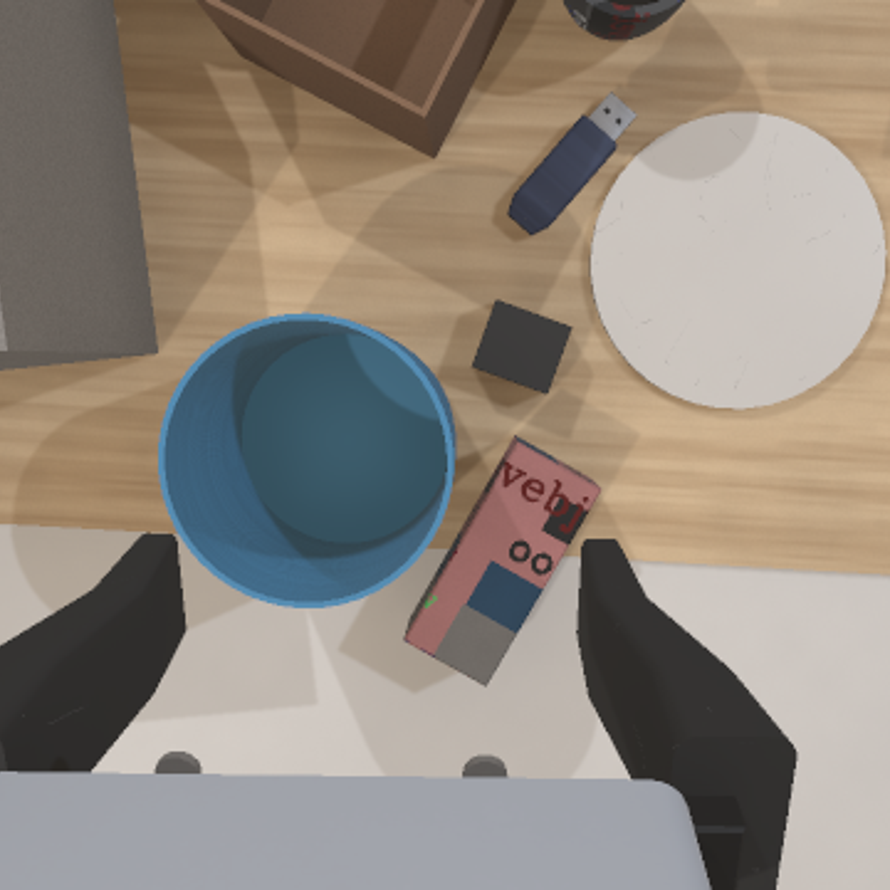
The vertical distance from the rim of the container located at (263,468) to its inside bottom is 8.1 centimeters.
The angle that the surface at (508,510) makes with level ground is 0 degrees.
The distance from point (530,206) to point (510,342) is 4.7 centimeters.
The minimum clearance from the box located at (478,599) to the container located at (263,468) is 1.2 centimeters.
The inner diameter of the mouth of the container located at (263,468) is 7.7 centimeters.
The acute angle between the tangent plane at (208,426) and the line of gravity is 1 degree.
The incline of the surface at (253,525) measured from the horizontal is 88 degrees.
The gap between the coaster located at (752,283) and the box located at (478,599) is 4.0 centimeters.
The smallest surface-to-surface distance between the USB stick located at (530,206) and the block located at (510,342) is 2.5 centimeters.
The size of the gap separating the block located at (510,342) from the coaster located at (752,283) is 1.2 centimeters.
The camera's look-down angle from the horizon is 85 degrees.
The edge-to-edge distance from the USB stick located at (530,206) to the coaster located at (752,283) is 0.7 centimeters.
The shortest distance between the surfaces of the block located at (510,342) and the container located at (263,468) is 1.2 centimeters.
